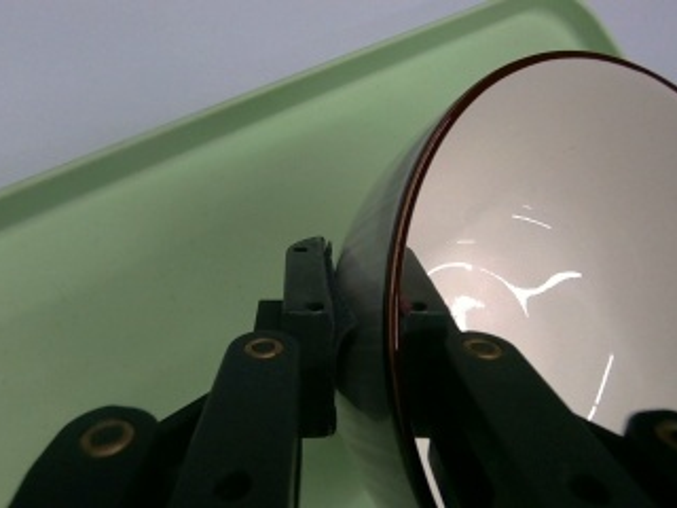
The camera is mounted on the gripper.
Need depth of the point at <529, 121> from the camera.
157 millimeters
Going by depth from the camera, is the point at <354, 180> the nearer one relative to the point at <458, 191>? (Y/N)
N
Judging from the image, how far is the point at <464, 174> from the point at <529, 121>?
26 millimeters
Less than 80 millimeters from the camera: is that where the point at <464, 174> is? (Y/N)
N
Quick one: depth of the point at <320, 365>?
80 millimeters
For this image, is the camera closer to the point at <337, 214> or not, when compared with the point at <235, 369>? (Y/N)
N
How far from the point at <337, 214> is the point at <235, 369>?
164 millimeters
